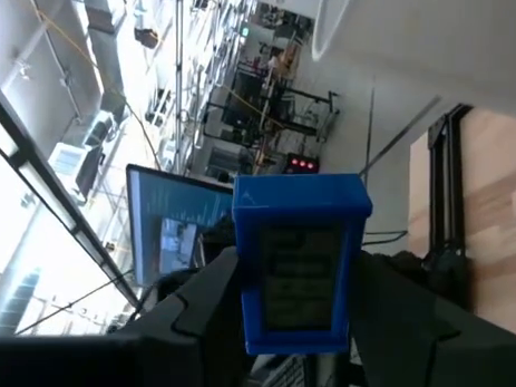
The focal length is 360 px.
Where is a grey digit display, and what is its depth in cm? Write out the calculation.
Position in the image: (300, 249)
Edges: (264, 278), (334, 278)
Size in pixels = 334 − 264 = 70 px
Real size ≈ 2.0 cm
Depth = focal length × real size ÷ size in pixels = 360 × 2.0 ÷ 70 = 10.3 cm
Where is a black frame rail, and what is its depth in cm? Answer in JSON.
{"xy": [28, 151], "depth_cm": 194.6}
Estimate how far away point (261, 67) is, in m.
5.29
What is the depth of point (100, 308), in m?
4.46
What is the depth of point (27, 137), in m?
1.87
